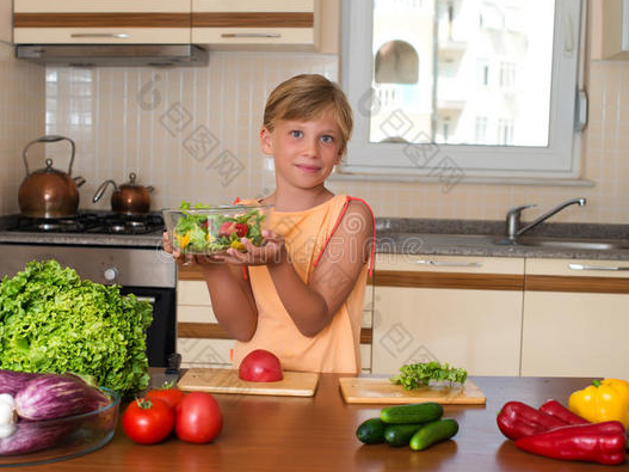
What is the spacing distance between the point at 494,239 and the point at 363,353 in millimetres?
811

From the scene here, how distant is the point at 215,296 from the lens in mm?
1603

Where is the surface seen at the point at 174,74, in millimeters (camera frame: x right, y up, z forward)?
(-635, 733, 3510)

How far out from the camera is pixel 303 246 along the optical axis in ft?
5.69

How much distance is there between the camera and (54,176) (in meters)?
3.14

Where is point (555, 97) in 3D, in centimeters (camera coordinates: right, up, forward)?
(107, 61, 347)

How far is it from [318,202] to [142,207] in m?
1.76

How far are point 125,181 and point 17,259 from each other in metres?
0.71

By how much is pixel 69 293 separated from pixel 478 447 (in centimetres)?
67

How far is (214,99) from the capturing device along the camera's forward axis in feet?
11.5

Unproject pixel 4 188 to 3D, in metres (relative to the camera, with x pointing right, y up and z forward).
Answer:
(-1.29, 0.20, 3.19)

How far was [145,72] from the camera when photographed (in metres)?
3.52

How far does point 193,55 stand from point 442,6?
3.73ft

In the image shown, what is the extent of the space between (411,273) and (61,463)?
2.00m

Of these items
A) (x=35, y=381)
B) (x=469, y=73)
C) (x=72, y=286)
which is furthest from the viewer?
(x=469, y=73)

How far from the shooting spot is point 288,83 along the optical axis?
1.67 m

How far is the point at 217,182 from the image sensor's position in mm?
3528

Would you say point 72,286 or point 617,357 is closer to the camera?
point 72,286

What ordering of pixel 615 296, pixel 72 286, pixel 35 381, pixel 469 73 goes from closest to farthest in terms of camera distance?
pixel 35 381 < pixel 72 286 < pixel 615 296 < pixel 469 73

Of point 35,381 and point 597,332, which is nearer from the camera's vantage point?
point 35,381

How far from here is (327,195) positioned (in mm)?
1765

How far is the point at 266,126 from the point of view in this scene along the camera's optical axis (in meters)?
1.71

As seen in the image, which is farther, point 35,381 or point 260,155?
point 260,155
